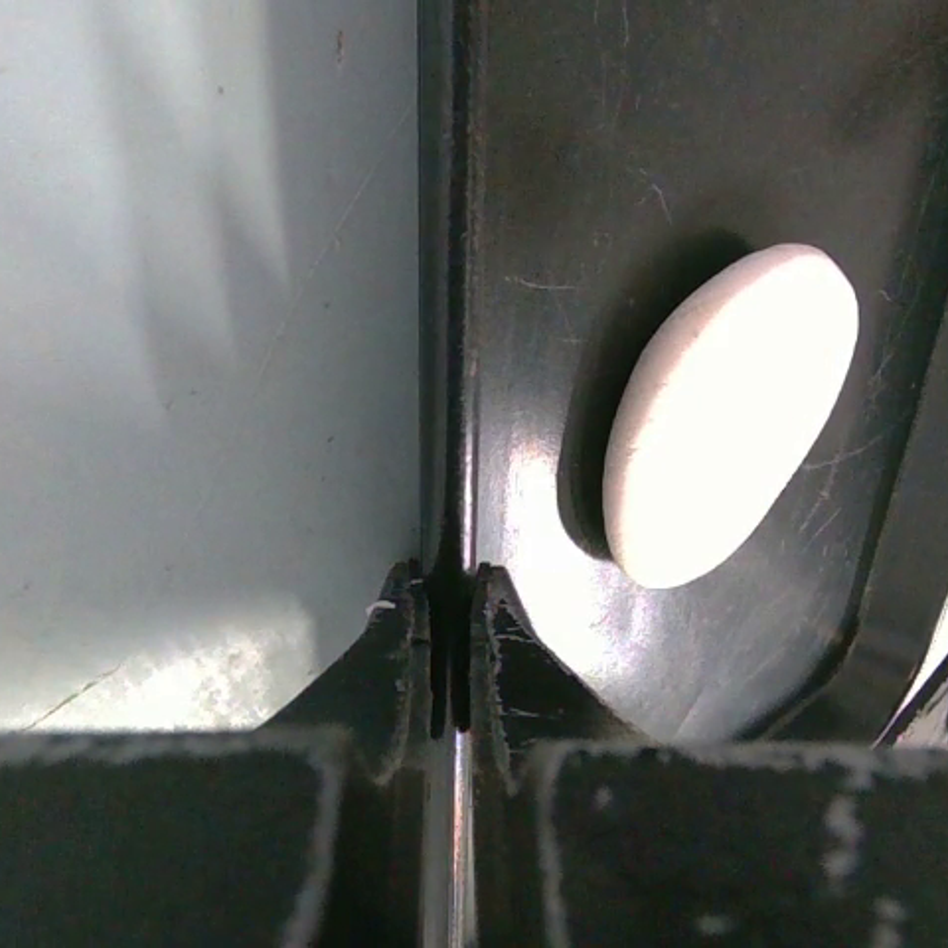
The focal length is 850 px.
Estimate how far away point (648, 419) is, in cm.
16.6
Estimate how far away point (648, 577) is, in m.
0.189
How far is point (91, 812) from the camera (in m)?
0.033
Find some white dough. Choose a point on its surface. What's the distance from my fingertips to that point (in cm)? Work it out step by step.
Where the fingertips would meet: at (457, 584), depth ≈ 14.9 cm
White dough: at (741, 366), depth ≈ 17.7 cm
Ahead = object depth − fingertip depth = 17.7 − 14.9 = 2.8 cm
Right of the fingertips ≈ 5.9 cm
Down from the fingertips ≈ -4.2 cm
Straight-line distance = √(ahead² + right² + down²) = √(2.8² + 5.9² + (-4.2)²) = 7.8 cm
